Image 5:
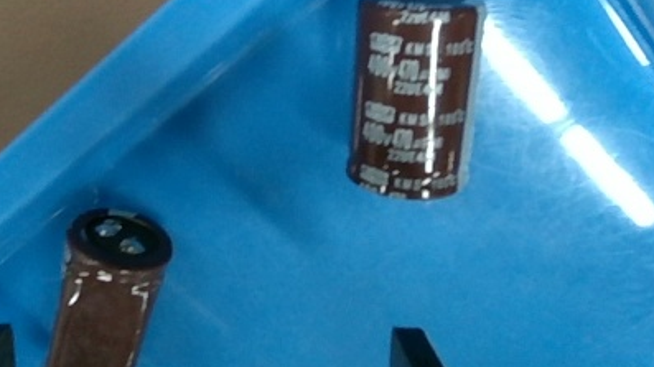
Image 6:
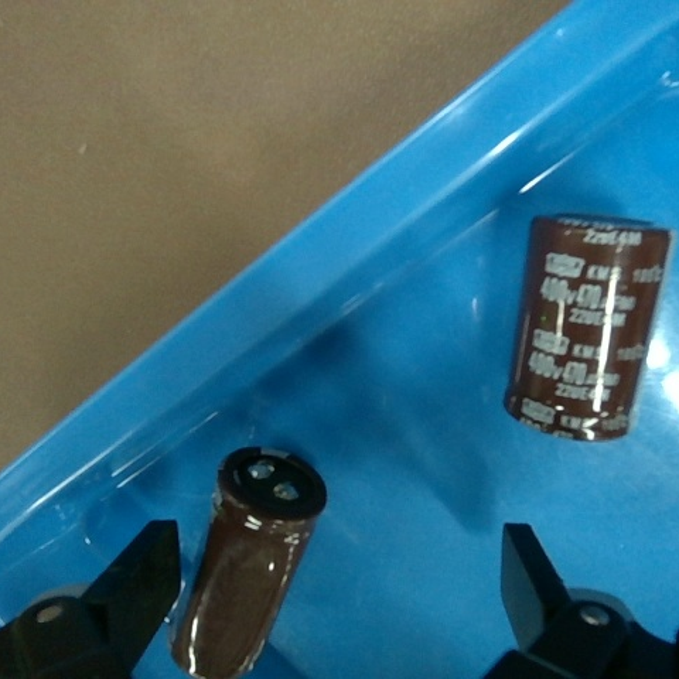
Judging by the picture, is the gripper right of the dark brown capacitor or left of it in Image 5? right
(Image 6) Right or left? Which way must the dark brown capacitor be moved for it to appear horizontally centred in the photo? left
